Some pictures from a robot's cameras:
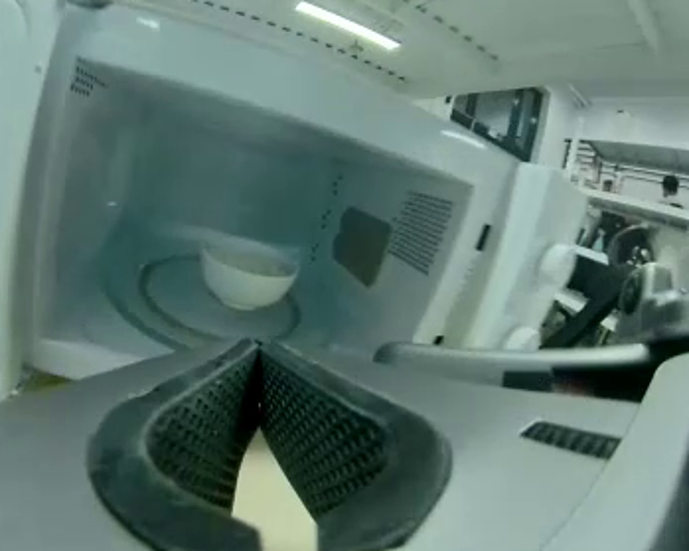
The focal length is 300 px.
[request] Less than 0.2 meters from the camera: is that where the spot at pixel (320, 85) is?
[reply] Yes.
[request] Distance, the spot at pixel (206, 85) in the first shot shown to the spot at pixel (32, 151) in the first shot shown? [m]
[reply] 0.098 meters.
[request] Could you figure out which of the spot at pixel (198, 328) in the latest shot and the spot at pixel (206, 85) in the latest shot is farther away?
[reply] The spot at pixel (198, 328) in the latest shot.
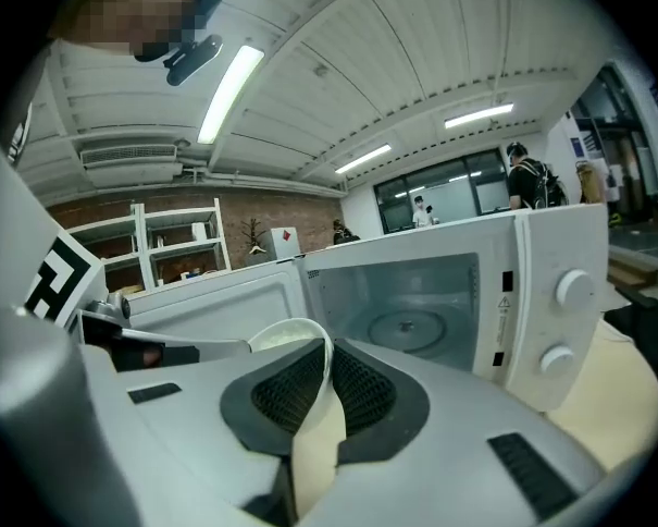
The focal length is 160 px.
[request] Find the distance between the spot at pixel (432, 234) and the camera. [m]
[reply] 0.170 meters.
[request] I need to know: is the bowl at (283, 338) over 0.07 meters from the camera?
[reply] Yes.
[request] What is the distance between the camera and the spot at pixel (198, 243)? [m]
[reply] 1.749 meters.
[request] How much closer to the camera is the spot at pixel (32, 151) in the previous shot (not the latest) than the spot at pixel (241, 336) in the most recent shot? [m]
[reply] 0.167 meters.
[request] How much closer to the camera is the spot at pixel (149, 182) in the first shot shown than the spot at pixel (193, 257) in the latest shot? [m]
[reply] 1.694 meters.
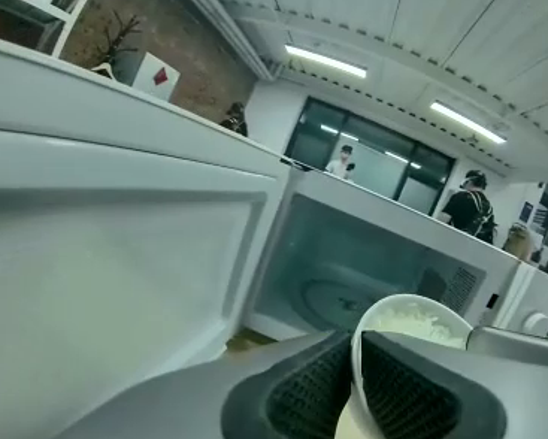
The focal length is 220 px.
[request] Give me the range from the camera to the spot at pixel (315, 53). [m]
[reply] 2.594 meters.
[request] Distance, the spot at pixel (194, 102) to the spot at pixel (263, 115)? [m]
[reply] 1.580 meters.
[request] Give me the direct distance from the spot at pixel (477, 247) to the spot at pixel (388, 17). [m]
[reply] 2.752 meters.
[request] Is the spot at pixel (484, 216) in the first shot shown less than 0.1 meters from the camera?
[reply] No.
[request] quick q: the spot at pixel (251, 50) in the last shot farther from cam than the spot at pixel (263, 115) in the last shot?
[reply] No.
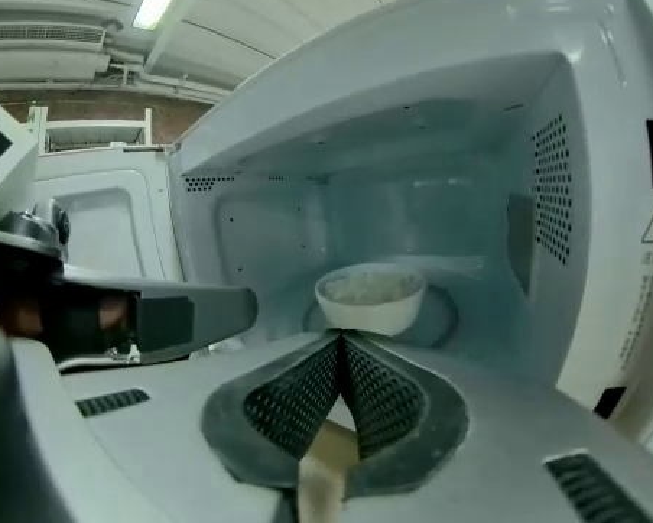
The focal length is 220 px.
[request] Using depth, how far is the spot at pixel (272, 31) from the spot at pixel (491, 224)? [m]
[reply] 2.865 meters.
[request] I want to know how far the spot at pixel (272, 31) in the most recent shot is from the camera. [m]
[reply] 1.562 meters.
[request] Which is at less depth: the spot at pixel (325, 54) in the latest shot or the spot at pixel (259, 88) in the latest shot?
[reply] The spot at pixel (325, 54) in the latest shot.
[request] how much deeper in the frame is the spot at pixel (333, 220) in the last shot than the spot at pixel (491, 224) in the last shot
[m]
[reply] 0.149 meters.
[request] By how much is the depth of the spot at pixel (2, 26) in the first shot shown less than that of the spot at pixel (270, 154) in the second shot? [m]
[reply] 2.510 meters.
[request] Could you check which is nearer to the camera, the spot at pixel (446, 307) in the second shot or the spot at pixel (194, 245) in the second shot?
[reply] The spot at pixel (446, 307) in the second shot.
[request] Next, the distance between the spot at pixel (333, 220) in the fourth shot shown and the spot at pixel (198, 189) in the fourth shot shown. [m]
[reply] 0.246 meters.
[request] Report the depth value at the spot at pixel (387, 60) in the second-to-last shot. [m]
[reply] 2.172 meters.
